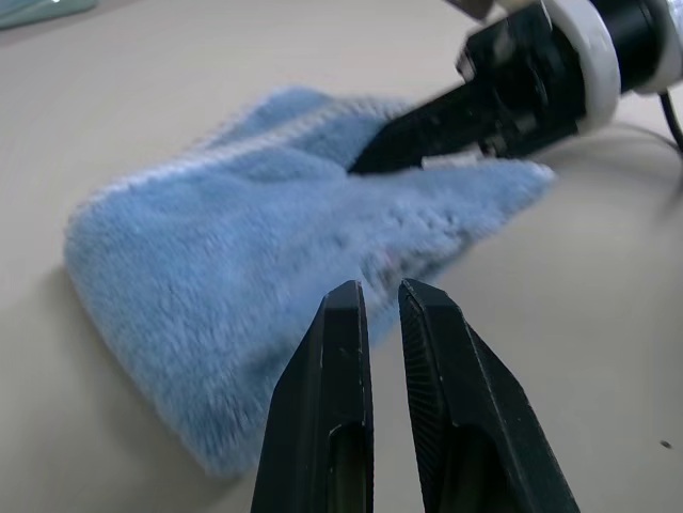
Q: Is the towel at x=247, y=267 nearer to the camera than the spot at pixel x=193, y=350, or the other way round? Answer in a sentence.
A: Looking at the spot at pixel x=193, y=350 and the towel at x=247, y=267, the camera sits closer to the spot at pixel x=193, y=350.
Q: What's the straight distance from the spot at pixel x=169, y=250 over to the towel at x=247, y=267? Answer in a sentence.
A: A string stretched from the spot at pixel x=169, y=250 to the towel at x=247, y=267 would measure 1.1in.
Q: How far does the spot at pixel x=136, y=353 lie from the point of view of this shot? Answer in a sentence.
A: From the lens, the spot at pixel x=136, y=353 is about 4.9in away.
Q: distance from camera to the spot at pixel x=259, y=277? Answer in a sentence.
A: The depth at the spot at pixel x=259, y=277 is 5.3in.
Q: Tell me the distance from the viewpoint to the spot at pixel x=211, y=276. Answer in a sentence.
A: The camera is separated from the spot at pixel x=211, y=276 by 5.3in.
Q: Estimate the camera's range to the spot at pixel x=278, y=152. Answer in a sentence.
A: In this image, the depth of the spot at pixel x=278, y=152 is roughly 7.5in.
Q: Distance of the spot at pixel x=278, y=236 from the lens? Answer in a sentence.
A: The spot at pixel x=278, y=236 lies at roughly 5.9in from the camera.
